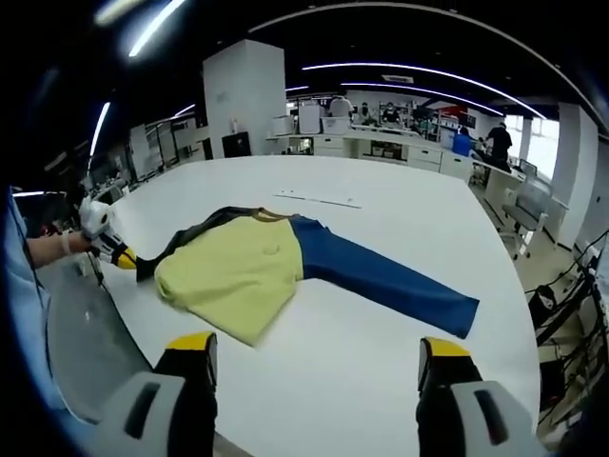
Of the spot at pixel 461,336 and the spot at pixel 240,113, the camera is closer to the spot at pixel 461,336.
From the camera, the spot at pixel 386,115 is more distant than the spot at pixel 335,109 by 1.61 m.
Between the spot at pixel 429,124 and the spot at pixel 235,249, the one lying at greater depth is the spot at pixel 429,124.
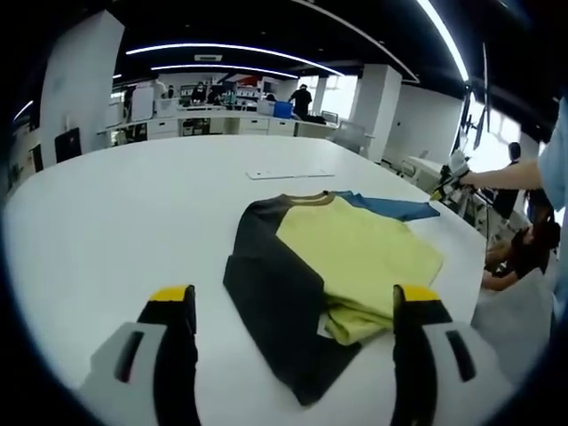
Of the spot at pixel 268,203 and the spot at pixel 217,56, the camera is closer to the spot at pixel 268,203.
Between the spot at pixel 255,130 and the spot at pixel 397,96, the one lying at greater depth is the spot at pixel 397,96.
